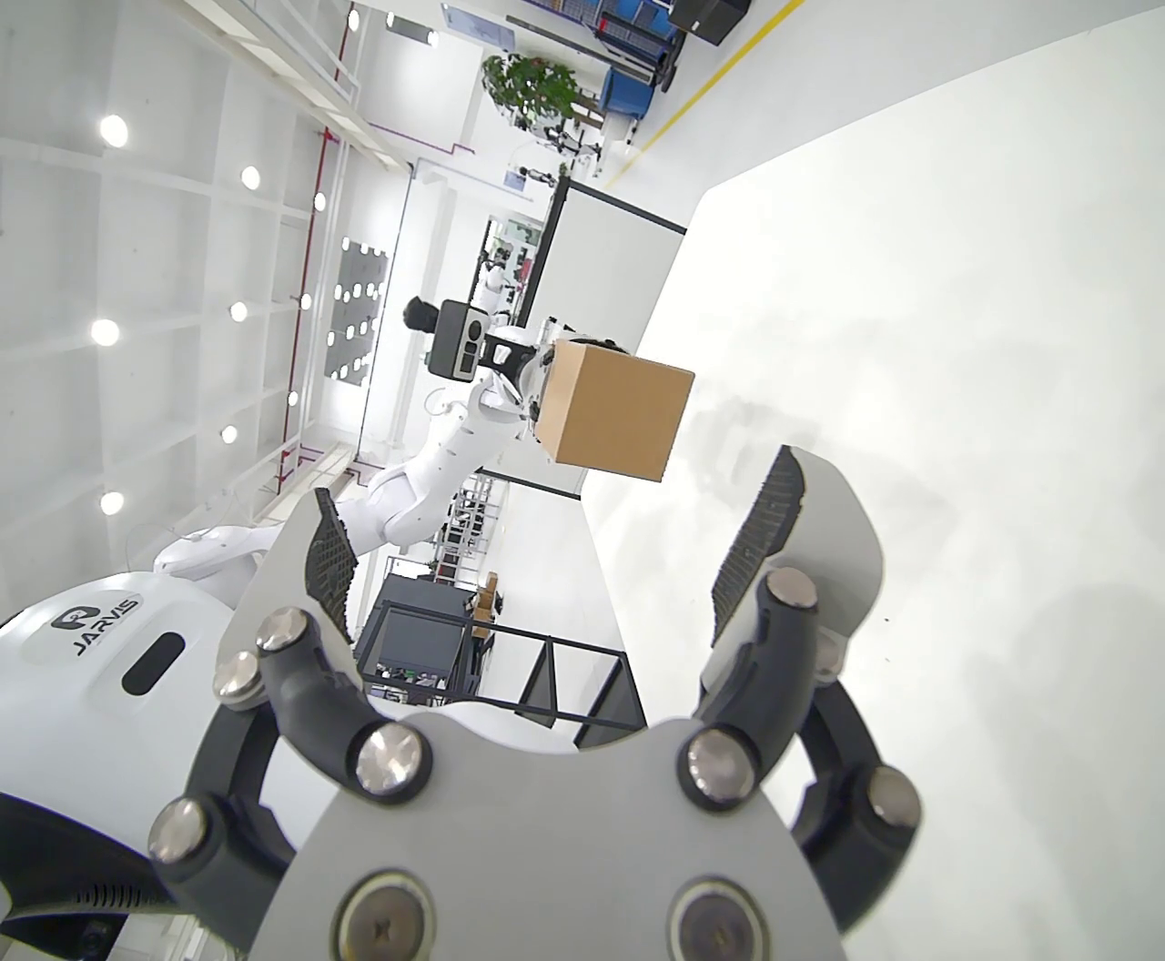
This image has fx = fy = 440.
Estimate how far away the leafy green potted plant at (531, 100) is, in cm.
438.1
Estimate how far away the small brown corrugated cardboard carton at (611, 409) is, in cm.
29.6
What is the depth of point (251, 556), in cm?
57.2
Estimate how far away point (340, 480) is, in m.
6.363
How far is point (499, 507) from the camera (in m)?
5.760
